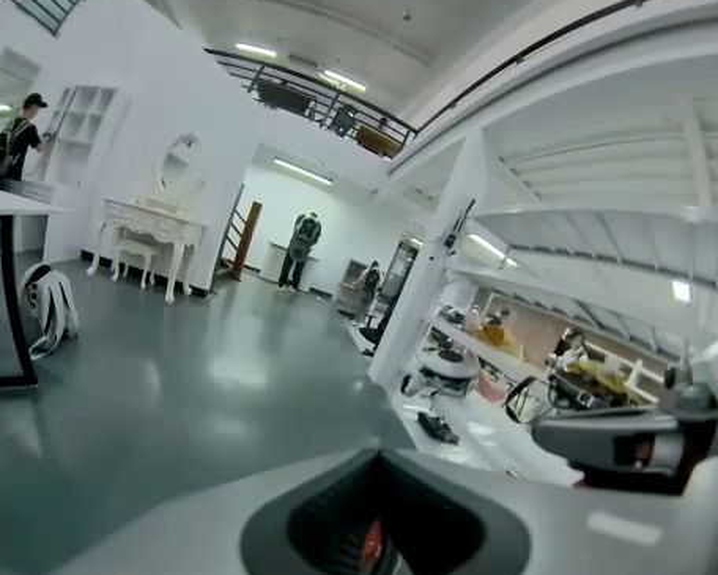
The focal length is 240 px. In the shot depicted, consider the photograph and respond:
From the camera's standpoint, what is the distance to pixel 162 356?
114.6 cm

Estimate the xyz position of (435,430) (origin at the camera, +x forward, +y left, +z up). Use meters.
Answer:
(1.532, -0.581, -1.077)

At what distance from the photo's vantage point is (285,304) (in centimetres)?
333.0

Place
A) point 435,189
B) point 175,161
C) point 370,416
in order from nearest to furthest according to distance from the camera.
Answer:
1. point 370,416
2. point 175,161
3. point 435,189

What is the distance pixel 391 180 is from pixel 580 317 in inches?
139.62

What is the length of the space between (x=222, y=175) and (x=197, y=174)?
0.26m

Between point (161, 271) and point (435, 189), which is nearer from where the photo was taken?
point (161, 271)

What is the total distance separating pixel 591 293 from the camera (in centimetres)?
69.6

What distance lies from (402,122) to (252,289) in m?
3.92

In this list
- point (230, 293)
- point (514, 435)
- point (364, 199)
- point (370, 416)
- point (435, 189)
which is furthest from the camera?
point (364, 199)

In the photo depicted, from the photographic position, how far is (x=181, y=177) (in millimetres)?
2076

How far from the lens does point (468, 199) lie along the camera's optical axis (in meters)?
1.78

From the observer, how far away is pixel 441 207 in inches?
74.47

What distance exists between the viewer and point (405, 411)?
1.76 m

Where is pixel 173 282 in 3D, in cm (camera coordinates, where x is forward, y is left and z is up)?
(188.3, 166.7, 10.0)

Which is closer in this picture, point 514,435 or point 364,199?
point 514,435

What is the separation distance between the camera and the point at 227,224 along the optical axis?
2.37 m

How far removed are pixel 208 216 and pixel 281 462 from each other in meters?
2.39

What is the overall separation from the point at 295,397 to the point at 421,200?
4156mm

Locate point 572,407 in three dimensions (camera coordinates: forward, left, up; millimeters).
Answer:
(571, -742, -383)

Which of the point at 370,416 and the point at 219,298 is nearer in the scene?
the point at 370,416

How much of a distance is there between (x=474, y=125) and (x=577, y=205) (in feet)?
4.67

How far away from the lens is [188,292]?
7.250 ft
